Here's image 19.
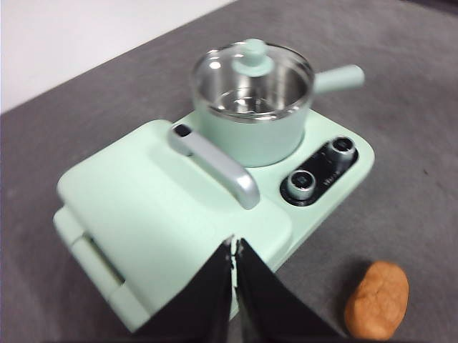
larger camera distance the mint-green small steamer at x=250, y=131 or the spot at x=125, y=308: the mint-green small steamer at x=250, y=131
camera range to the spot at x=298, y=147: 45.4 cm
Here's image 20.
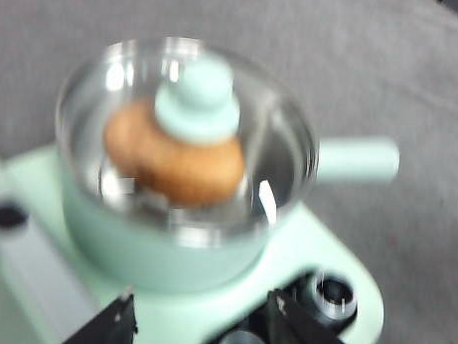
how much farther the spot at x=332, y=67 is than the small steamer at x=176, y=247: 37.1 cm
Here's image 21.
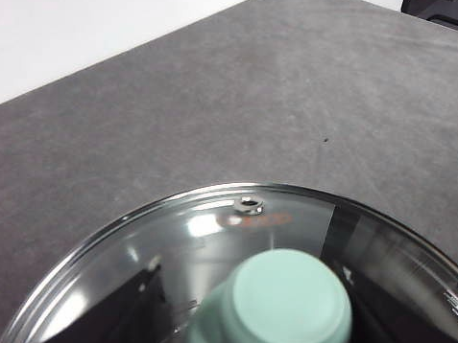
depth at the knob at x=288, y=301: 9.7 cm
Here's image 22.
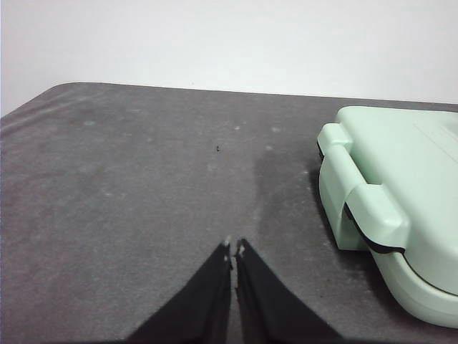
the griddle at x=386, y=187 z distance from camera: 25.3 cm
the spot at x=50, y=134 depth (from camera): 48.6 cm
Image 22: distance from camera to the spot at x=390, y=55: 67.9 cm
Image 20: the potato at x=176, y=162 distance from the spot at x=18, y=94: 26.1 cm
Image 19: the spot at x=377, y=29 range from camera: 75.7 cm
